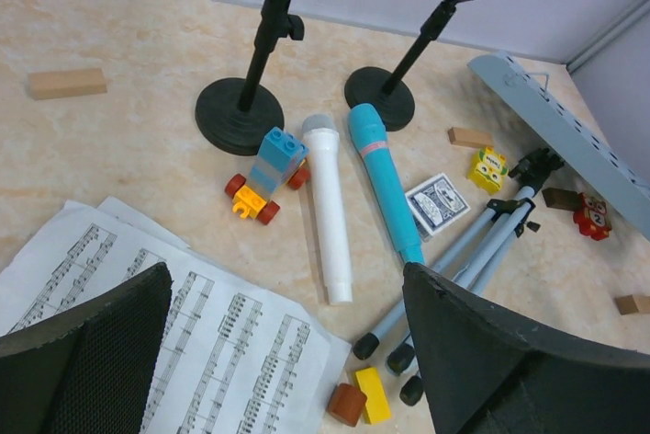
Query: gripper has to go right for the blue toy microphone at pixel (365, 126)?
Result: Yes.
Query: left or right of the jaws: the sheet music at pixel (247, 371)
Result: left
Query: Distance the end effector must still advance to come level with the blue toy microphone at pixel (365, 126), in inches?
Result: 13.4
Query: Going 7 inches along the direction the fingers point: short of the white microphone at pixel (319, 132) still?
Result: Yes.
Query: What lateral correction lines the TCP up with the black holder at pixel (239, 112), in inches? Count left as positive.
Result: 2.3
Query: Need to know: does aligning with the white microphone at pixel (319, 132) require a leftward move of the jaws?
Result: No.
Query: Need depth of the sheet music at pixel (247, 371) from the camera. Answer in inches.
Result: 14.7
